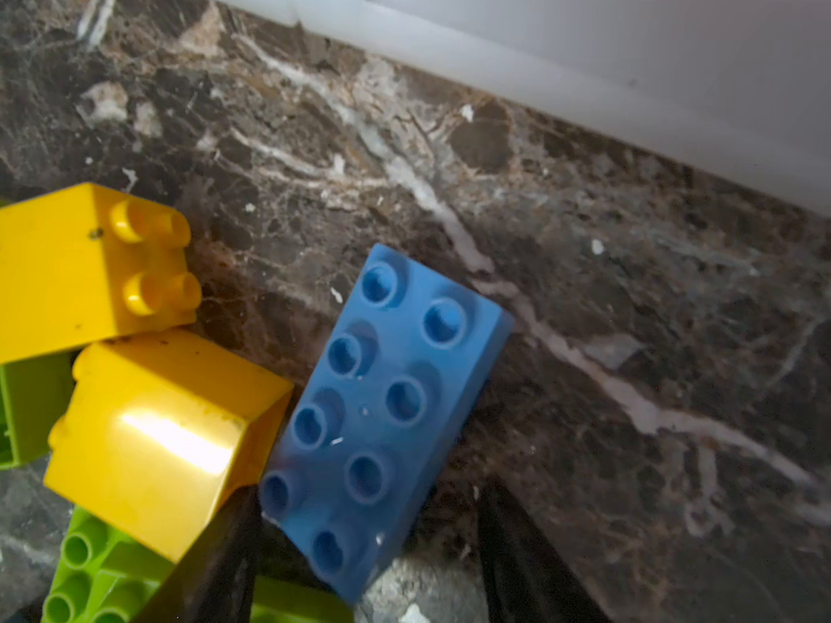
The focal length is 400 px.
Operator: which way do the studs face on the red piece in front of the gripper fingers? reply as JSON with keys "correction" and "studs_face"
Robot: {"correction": "the piece is blue, not red", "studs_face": "up toward the camera"}
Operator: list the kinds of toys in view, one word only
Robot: Bricks
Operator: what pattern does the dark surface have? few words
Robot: marble-like with pale veins
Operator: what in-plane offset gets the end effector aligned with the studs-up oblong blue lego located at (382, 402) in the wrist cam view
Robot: right 4 mm / up 26 mm
